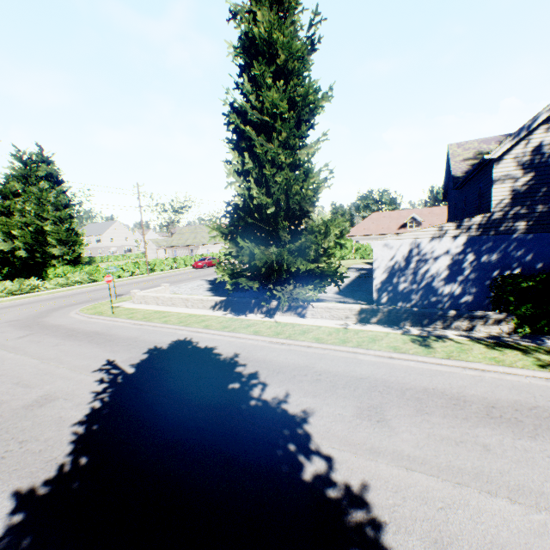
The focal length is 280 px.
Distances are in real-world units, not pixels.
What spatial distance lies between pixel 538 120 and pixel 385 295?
9.29 m

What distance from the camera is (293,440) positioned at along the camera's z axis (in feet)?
17.8

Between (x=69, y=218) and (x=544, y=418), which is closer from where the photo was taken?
(x=544, y=418)

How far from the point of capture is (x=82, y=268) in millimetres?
33938

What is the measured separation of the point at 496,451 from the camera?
4.86 metres

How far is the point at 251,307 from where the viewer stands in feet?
47.5

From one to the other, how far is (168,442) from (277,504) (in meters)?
2.61

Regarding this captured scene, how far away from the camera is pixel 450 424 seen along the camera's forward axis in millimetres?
5609

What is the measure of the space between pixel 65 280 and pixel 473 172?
35.9 metres

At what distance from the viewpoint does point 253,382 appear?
7688 mm

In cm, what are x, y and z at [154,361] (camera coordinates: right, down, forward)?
(-417, 298, 949)

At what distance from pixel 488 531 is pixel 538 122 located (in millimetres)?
14046

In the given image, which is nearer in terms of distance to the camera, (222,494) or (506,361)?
(222,494)

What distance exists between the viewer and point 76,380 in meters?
8.46

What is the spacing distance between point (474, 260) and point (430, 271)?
1874 mm

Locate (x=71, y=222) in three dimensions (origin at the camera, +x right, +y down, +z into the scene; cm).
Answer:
(-2887, -751, 3906)

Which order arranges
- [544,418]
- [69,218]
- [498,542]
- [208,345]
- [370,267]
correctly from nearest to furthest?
[498,542] → [544,418] → [208,345] → [370,267] → [69,218]

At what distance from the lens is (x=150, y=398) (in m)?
7.22

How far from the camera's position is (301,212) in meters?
13.5

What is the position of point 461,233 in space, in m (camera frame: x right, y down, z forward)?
(8.71, -1.94, 12.81)

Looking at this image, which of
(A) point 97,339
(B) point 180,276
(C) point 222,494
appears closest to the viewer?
(C) point 222,494

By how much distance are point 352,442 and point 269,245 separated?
1045 cm

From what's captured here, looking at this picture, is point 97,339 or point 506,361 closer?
point 506,361
